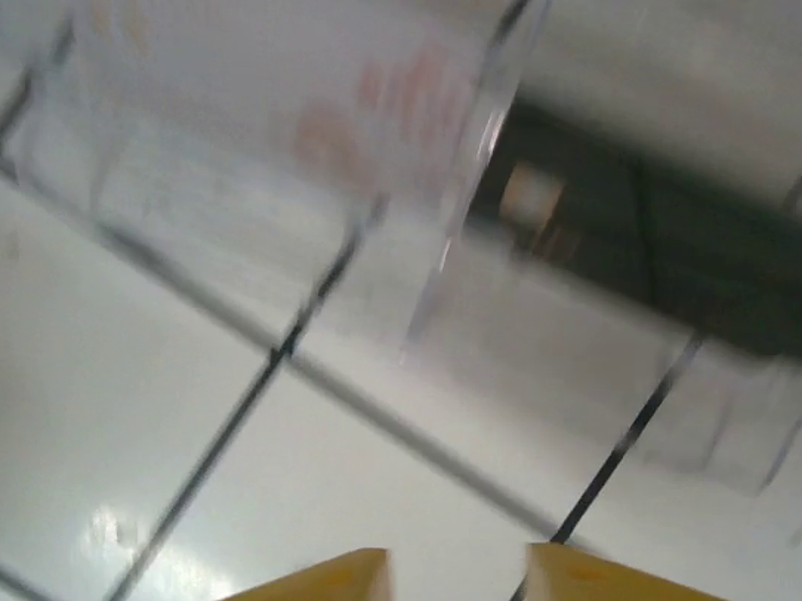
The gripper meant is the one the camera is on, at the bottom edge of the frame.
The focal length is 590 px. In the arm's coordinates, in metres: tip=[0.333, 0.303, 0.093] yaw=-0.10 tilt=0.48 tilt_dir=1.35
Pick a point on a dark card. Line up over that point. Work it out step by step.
Dark card: at (668, 252)
Spot straight below the gripper: (439, 480)
Offset right in the image ≈ 0.070 m
Offset up in the image ≈ 0.065 m
Image right, in the arm's axes = (cos(yaw), sin(yaw)) = (cos(-0.10), sin(-0.10)) = (0.995, -0.100)
Image up, in the arm's axes = (-sin(yaw), cos(yaw)) = (0.100, 0.995)
Move = offset right × image right + offset up × image up = 0.070 × (0.995, -0.100) + 0.065 × (0.100, 0.995) = (0.076, 0.058) m
Goal = tip + move = (0.333, 0.303) + (0.076, 0.058) = (0.409, 0.361) m
Distance to move = √(0.076² + 0.058²) = 0.096 m
Lined up before moving (within 0.02 m)? 0.096 ≥ 0.02, so no
